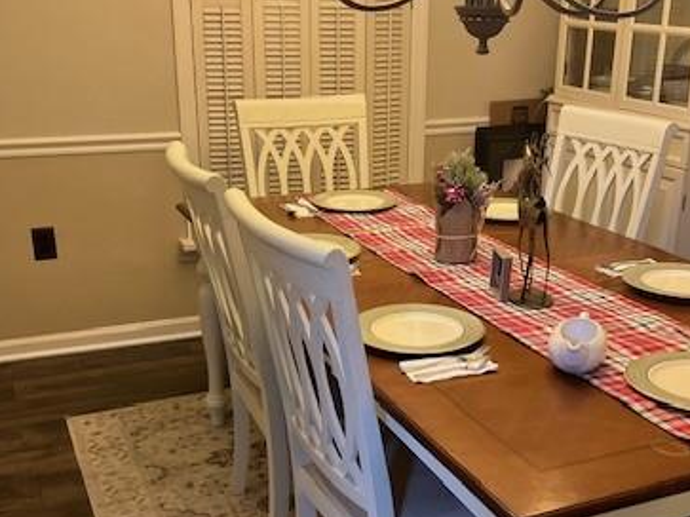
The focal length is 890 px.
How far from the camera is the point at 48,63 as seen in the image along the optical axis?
10.5ft

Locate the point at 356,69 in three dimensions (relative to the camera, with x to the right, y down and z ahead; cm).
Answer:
(5, -75, 363)

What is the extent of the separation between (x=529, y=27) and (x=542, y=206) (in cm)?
227

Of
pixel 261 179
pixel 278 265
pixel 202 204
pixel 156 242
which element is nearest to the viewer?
pixel 278 265

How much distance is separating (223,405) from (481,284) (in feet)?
4.00

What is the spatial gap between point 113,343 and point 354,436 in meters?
2.23

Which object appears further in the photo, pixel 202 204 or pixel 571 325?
pixel 202 204

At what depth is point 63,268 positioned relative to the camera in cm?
341

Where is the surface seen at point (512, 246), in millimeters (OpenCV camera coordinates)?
(434, -31, 2295)

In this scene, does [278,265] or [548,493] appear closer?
[548,493]

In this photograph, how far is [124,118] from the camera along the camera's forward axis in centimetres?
336

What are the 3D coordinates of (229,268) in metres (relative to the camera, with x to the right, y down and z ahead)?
(-0.26, 0.02, 1.99)

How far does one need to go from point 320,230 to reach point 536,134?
1.80m

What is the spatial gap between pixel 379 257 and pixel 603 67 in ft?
6.19

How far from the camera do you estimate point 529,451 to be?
4.27 feet

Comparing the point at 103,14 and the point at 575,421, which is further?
the point at 103,14

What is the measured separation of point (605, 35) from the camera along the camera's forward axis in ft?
11.8

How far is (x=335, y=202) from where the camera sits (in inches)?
105

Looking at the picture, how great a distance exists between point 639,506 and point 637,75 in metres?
2.57

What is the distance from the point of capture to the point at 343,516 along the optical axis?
5.65 ft

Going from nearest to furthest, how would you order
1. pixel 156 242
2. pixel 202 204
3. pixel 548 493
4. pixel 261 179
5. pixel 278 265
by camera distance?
pixel 548 493 < pixel 278 265 < pixel 202 204 < pixel 261 179 < pixel 156 242

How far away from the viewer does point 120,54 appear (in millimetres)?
3291

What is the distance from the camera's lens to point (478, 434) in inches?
53.2
